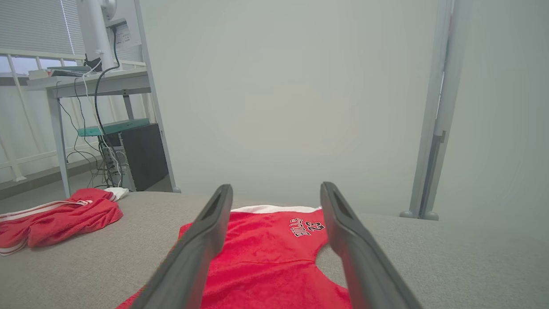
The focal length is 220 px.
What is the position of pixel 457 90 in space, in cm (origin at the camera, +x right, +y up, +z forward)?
(46.9, 16.5, 56.4)

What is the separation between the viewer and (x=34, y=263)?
0.333 meters

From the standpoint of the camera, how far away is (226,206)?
93mm

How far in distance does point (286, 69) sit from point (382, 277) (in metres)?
0.696

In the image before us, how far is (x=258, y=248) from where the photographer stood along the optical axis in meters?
0.327

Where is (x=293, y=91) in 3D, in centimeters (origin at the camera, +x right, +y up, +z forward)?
(5.9, 19.5, 69.9)

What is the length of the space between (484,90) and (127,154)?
5.706ft

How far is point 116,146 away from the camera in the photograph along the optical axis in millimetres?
1395

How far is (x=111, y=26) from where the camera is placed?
1051mm

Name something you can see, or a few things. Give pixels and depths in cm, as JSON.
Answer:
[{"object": "shorts", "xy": [264, 254], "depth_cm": 30.9}]

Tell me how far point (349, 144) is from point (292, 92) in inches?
9.35

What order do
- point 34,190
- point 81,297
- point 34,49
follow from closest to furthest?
1. point 81,297
2. point 34,190
3. point 34,49

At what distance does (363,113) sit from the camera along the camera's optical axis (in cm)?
65.0

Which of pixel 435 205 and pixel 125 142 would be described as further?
pixel 125 142

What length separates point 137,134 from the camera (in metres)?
1.525

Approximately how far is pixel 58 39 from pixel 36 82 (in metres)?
1.376

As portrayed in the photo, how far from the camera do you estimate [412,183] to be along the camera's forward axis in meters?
0.653

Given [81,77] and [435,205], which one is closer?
[435,205]
